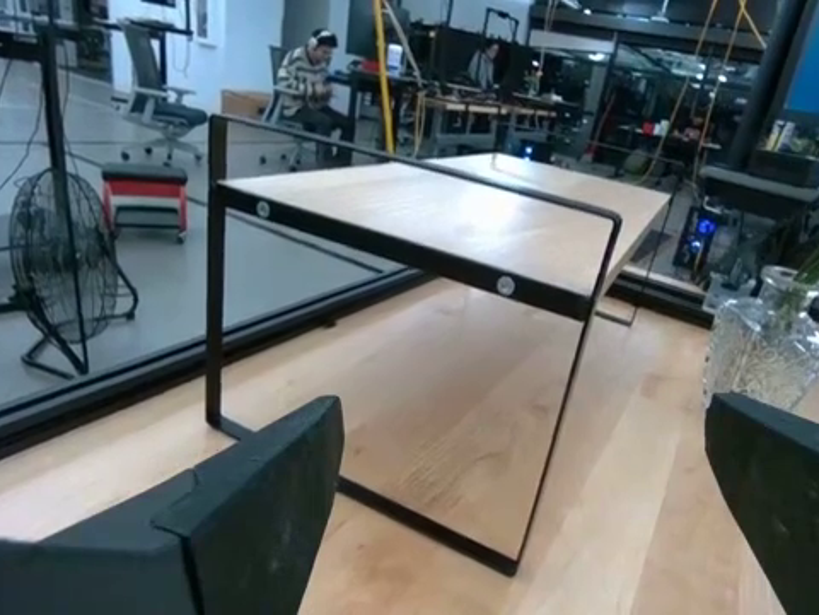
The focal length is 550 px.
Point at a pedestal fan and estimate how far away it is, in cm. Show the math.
Pixel: (67, 274)
Opposite edges: (14, 278), (118, 267)
Apparent size = √((118 - 14)² + (278 - 267)²) = 105 px
Actual size ≈ 31.8 cm
Depth = focal length × actual size / apparent size = 550 × 31.8 / 105 = 166.6 cm
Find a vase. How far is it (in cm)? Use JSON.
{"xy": [768, 351], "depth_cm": 39.6}
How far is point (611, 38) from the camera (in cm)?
386.8
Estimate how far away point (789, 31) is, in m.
0.891
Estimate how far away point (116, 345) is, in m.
1.709
